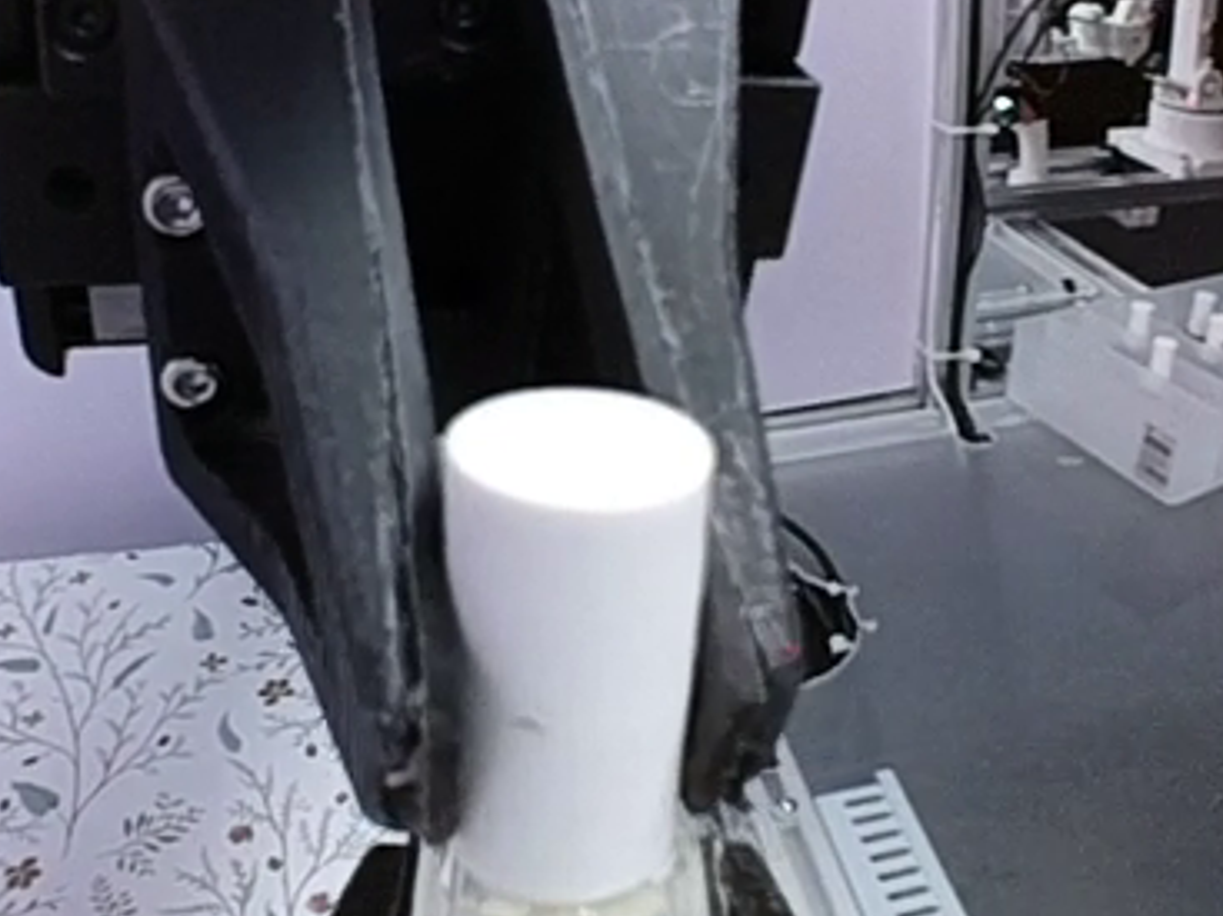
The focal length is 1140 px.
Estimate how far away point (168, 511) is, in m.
0.718
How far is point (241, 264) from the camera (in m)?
0.081
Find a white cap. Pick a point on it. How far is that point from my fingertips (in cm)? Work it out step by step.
Where the fingertips would meet: pixel (559, 893), depth ≈ 9.4 cm
White cap: pixel (578, 491), depth ≈ 6.0 cm
Ahead = object depth − fingertip depth = 6.0 − 9.4 = -3.4 cm
Right of the fingertips ≈ 0.1 cm
Down from the fingertips ≈ -4.3 cm
Total distance = √(ahead² + right² + down²) = √((-3.4)² + 0.1² + (-4.3)²) = 5.5 cm
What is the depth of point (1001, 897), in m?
0.393
